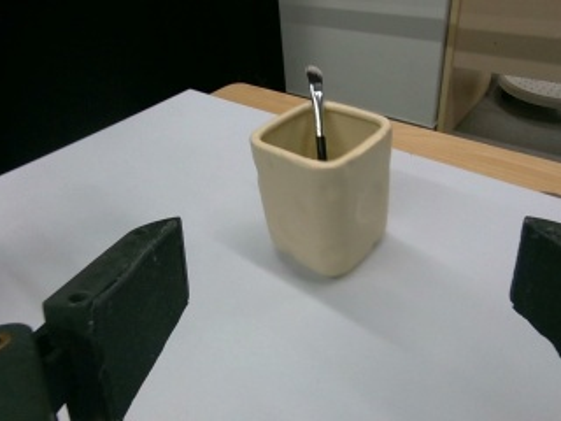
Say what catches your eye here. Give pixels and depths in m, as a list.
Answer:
- brush (318, 106): 0.289 m
- cup (323, 188): 0.233 m

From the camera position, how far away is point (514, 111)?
1.632m

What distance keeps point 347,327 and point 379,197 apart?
95 millimetres

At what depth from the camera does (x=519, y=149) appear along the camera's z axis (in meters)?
1.408

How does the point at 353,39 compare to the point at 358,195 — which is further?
the point at 353,39

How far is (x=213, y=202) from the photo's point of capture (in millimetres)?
396

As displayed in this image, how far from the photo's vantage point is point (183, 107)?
1.964ft

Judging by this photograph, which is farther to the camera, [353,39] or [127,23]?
[353,39]

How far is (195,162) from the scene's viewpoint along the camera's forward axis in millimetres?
464

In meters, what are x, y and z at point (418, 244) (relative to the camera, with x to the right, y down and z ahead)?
(0.116, 0.029, 0.311)

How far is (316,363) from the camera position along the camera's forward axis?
244mm

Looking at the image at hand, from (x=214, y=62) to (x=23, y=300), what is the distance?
1148mm

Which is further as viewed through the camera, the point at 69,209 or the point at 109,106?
the point at 109,106

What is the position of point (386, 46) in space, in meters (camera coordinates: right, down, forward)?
(0.408, -0.628, 1.425)

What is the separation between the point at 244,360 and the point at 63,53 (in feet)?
3.239

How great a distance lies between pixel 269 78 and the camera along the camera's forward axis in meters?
1.532

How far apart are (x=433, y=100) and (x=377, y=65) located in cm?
26.4

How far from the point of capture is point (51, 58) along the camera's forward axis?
37.32 inches
